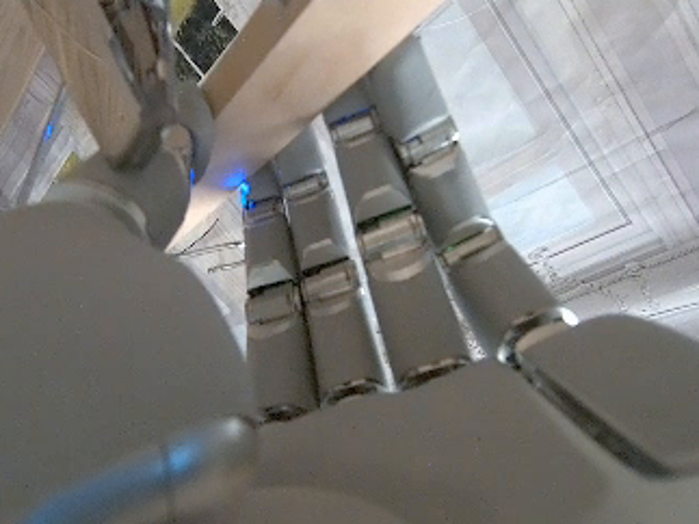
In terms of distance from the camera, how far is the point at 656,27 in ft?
1.602

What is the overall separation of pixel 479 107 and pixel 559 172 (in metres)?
0.111

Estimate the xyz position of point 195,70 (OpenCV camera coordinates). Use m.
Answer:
(-0.196, -0.222, 0.592)

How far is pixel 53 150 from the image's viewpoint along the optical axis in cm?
70.8

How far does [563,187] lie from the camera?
591mm

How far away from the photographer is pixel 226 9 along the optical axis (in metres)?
0.545

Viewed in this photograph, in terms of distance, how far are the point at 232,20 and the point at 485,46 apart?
274 millimetres

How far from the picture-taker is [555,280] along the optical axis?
0.669 m

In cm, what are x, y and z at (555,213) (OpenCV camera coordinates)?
(22.8, -5.0, 61.1)

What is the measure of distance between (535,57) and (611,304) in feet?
0.981

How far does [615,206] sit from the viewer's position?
59.5 cm

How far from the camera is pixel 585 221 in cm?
61.2

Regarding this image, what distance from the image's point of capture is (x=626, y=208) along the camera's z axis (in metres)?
0.595

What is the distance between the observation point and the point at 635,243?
619 mm

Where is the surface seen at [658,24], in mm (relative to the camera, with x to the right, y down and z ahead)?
(261, -188, 487)
